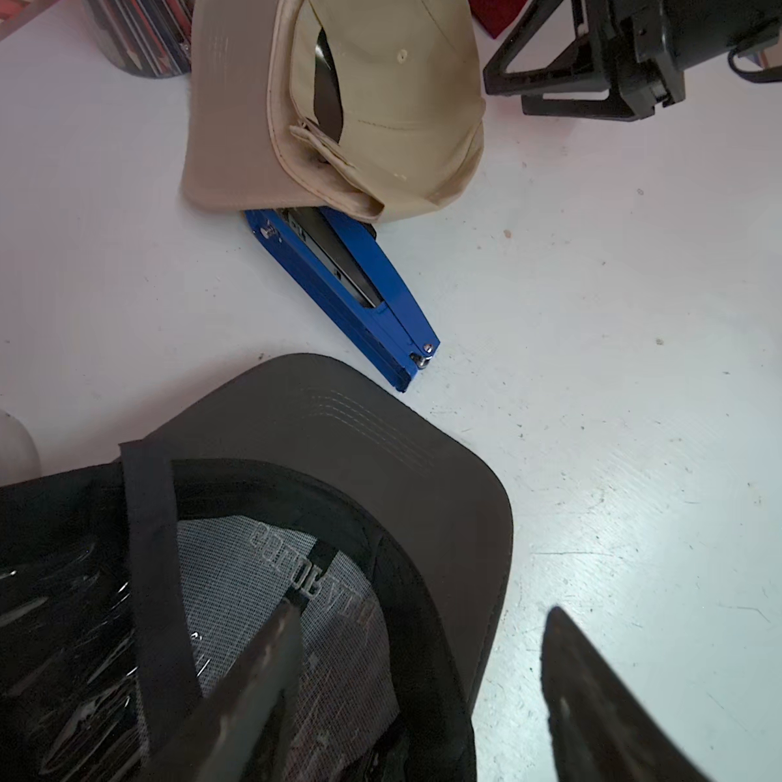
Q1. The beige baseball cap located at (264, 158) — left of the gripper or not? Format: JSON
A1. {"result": true}

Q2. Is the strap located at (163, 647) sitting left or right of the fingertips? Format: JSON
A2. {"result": "left"}

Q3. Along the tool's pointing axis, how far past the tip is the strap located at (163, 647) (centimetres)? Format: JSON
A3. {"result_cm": 3.9}

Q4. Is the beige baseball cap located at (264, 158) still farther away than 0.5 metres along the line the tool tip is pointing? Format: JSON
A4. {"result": false}

